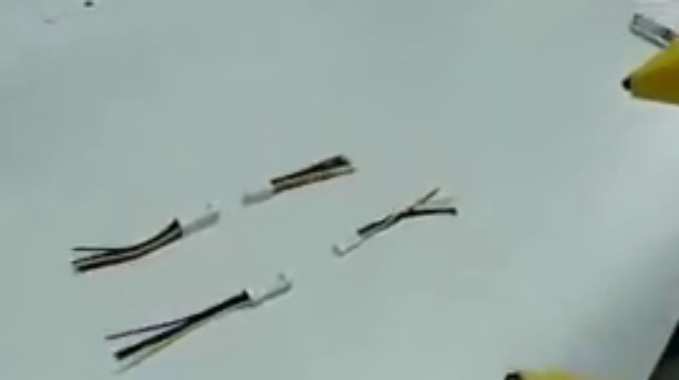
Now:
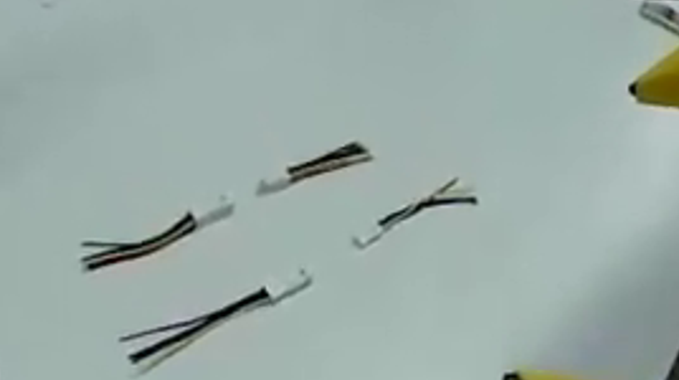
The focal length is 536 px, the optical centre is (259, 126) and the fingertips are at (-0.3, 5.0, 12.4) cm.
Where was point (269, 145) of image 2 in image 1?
[256, 157]
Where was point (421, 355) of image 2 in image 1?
[401, 360]
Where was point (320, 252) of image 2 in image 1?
[301, 258]
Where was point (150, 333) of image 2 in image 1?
[134, 332]
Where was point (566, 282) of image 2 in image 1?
[549, 290]
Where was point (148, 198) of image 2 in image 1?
[138, 206]
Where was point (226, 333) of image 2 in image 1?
[208, 333]
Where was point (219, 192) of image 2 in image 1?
[205, 201]
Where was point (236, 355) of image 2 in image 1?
[221, 357]
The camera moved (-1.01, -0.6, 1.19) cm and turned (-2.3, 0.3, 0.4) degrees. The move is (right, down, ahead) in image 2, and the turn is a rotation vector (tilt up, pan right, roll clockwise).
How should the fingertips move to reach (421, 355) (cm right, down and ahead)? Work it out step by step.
Match in image 1: (401, 360)
Lens distortion: too large to triangulate
Depth by eye ≈ 24.1 cm
Right of the camera ≈ 8.1 cm
Down from the camera ≈ 11.4 cm
Offset = (right, down, depth) - fingertips = (8.1, 11.4, 24.1) - (-0.3, 5.0, 12.4) = (8.4, 6.4, 11.7) cm
Is that point where the fingertips would close? no
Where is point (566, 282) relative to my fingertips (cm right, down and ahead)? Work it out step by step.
Match in image 1: (549, 290)
Lens distortion: too large to triangulate
Depth by eye ≈ 27.4 cm
Right of the camera ≈ 18.4 cm
Down from the camera ≈ 9.3 cm
Offset = (right, down, depth) - fingertips = (18.4, 9.3, 27.4) - (-0.3, 5.0, 12.4) = (18.7, 4.3, 15.0) cm
Is that point where the fingertips would close? no
